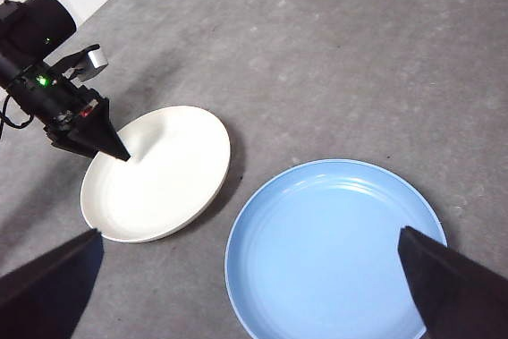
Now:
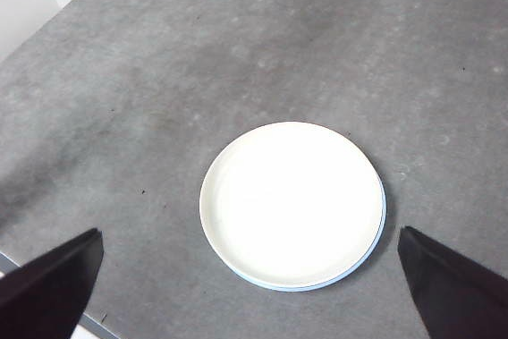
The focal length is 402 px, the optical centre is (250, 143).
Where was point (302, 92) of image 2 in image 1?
[330, 108]
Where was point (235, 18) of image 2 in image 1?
[254, 27]
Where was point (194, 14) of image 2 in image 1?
[210, 26]
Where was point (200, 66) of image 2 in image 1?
[216, 83]
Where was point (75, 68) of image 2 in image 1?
hidden
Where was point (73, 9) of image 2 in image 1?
[88, 28]
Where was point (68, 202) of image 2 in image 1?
hidden
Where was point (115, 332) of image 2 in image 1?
out of view
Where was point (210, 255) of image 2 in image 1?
[224, 310]
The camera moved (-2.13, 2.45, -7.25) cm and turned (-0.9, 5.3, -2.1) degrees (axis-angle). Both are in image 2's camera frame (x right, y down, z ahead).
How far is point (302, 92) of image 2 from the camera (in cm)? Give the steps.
Same point in image 1: (330, 108)
Lens distortion: small
With the camera's turn undone = (330, 108) rotated by (0.9, -5.3, 2.1) degrees = (293, 104)
Shift in y = 104 - 92 = 12 px
Pixels from centre = 104 - 143 = -39 px
Depth = (focal length * move down - pixels from centre * move ahead) / shift = (402 * 2.45 - (-39) * (-7.25)) / 12 = (984.9 - 282.75) / 12 = 702.15 / 12 = 58.5 cm
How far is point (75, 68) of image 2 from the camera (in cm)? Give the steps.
Same point in image 1: hidden, so can't triangulate
Depth ≈ 72.3 cm
